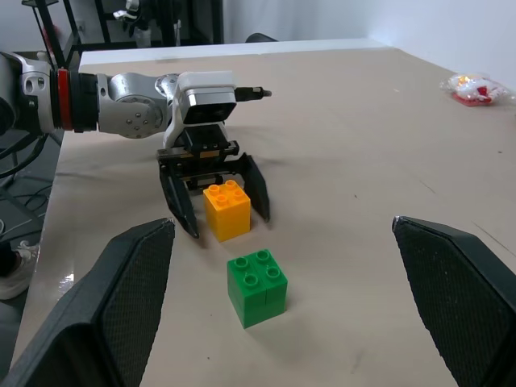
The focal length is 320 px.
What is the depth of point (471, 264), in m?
0.068
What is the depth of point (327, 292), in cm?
24.0
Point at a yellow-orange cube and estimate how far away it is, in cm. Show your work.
Pixel: (226, 201)
Edges: (220, 185), (236, 235)
Apparent span = √((236 - 220)² + (235 - 185)²) = 52 px
Actual span ≈ 4.6 cm
Depth = focal length × actual span / apparent span = 320 × 4.6 / 52 = 28.3 cm
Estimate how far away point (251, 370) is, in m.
0.194
